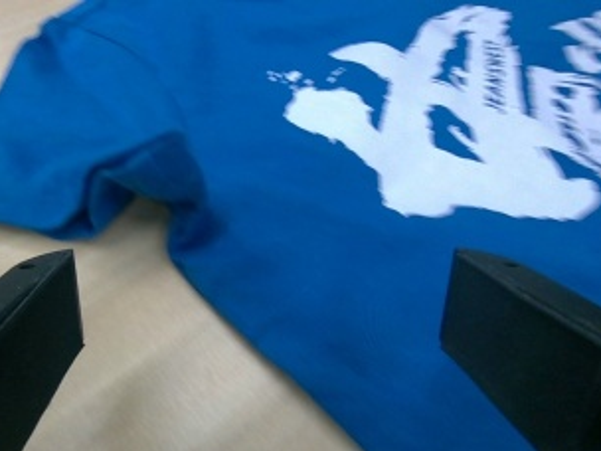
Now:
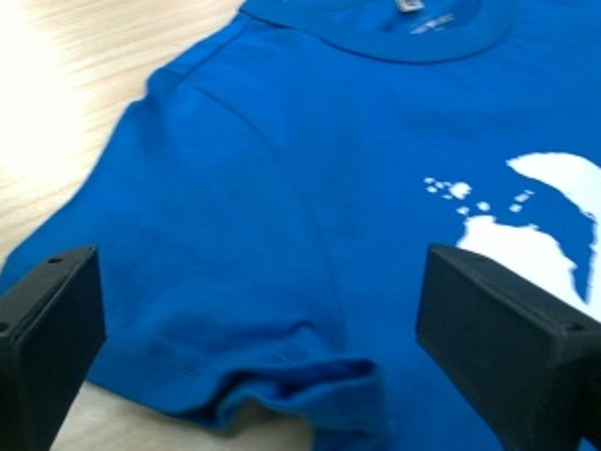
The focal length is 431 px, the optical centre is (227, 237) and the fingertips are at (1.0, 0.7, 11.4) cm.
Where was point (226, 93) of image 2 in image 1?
[108, 31]
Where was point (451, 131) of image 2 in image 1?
[287, 39]
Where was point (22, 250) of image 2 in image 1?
out of view
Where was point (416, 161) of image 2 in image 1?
[258, 60]
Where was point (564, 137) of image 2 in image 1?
[371, 31]
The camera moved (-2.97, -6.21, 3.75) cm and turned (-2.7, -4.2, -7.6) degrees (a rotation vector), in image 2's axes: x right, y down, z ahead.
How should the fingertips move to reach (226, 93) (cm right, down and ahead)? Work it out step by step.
Same point in image 1: (108, 31)
Lens distortion: small
Corrected for the turn = (108, 31) rotated by (2.7, 4.2, 7.6) degrees = (168, -3)
Disparity in y = -3 − 93 = -96 px
Pixels from centre = -3 − 237 = -240 px
Depth = (focal length × move down − pixels from centre × move ahead) / disparity = (431 × (-6.21) − (-240) × 3.75) / (-96) = (-2676.51 − (-900)) / (-96) = -1776.51 / (-96) = 18.5 cm
Right of the camera = (x − centre x) × depth / focal length = (226 − 227) × 18.5 / 431 = 0.0 cm
Down from the camera = (y − centre y) × depth / focal length = (93 − 237) × 18.5 / 431 = -6.2 cm
Offset = (right, down, depth) − fingertips = (0.0, -6.2, 18.5) − (1.0, 0.7, 11.4) = (-1.0, -6.9, 7.1) cm
Between the fingers? no
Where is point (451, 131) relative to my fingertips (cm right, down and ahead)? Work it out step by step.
Same point in image 1: (287, 39)
Lens distortion: small
Corrected for the turn = (287, 39) rotated by (2.7, 4.2, 7.6) degrees = (350, 23)
Disparity in y = 23 − 131 = -108 px
Pixels from centre = 23 − 237 = -214 px
Depth = (focal length × move down − pixels from centre × move ahead) / disparity = (431 × (-6.21) − (-214) × 3.75) / (-108) = (-2676.51 − (-802.5)) / (-108) = -1874.01 / (-108) = 17.4 cm
Right of the camera = (x − centre x) × depth / focal length = (451 − 227) × 17.4 / 431 = 9.0 cm
Down from the camera = (y − centre y) × depth / focal length = (131 − 237) × 17.4 / 431 = -4.3 cm
Offset = (right, down, depth) − fingertips = (9.0, -4.3, 17.4) − (1.0, 0.7, 11.4) = (8.0, -5.0, 6.0) cm
Between the fingers? no
